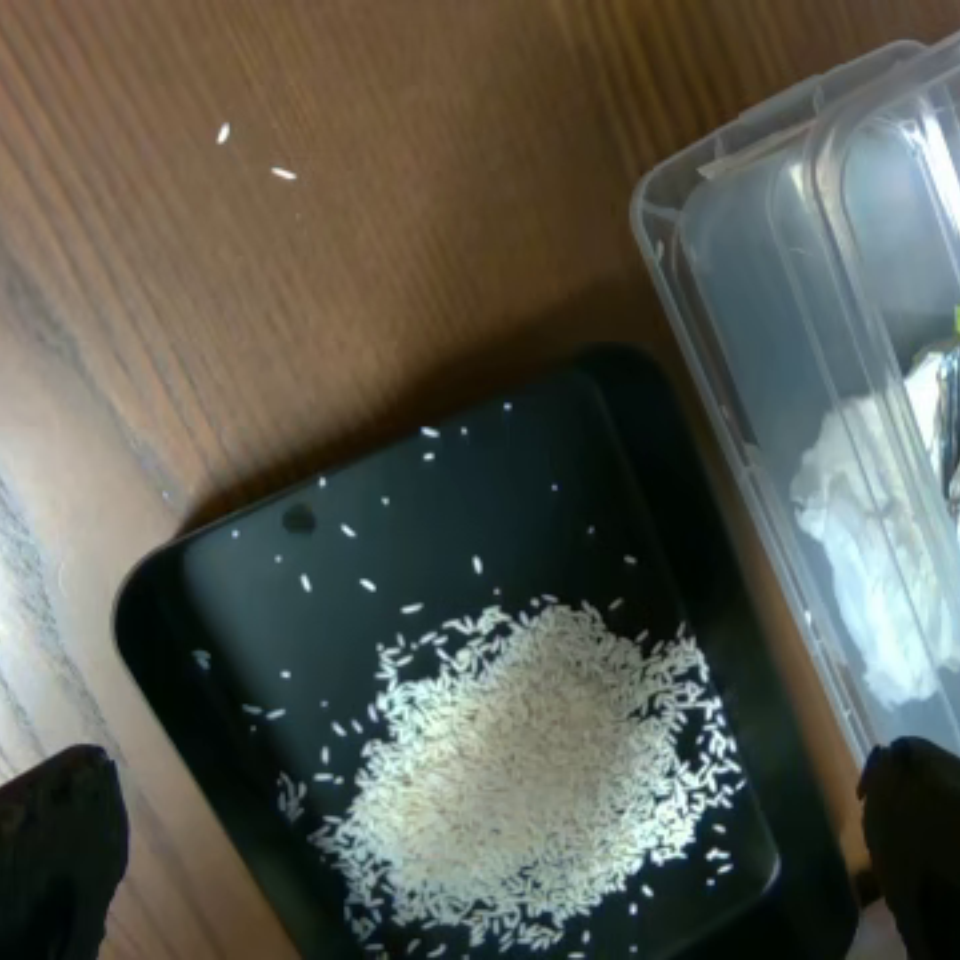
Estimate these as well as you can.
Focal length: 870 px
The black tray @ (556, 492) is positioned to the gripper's right.
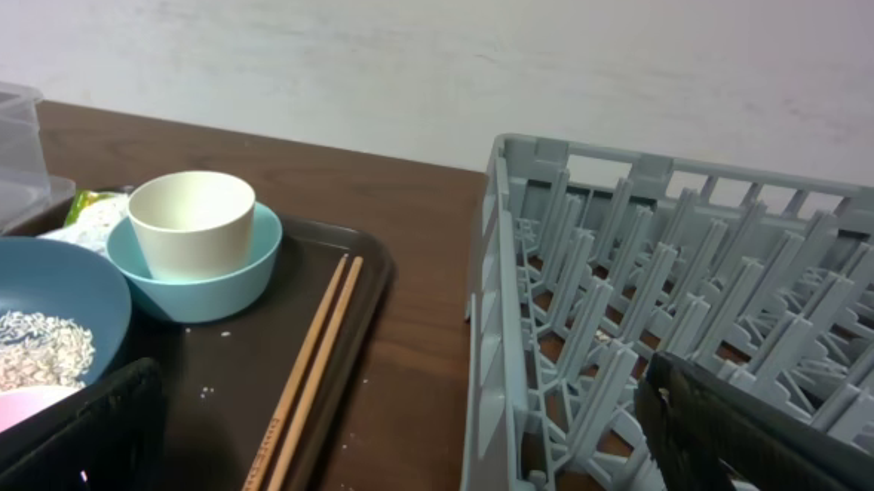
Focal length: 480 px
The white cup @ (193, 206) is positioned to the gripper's left.
